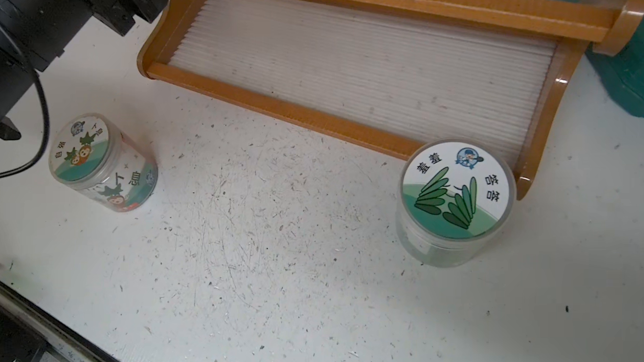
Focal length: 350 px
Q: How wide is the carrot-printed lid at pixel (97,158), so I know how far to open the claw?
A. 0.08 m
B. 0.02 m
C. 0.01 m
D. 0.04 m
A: A. 0.08 m
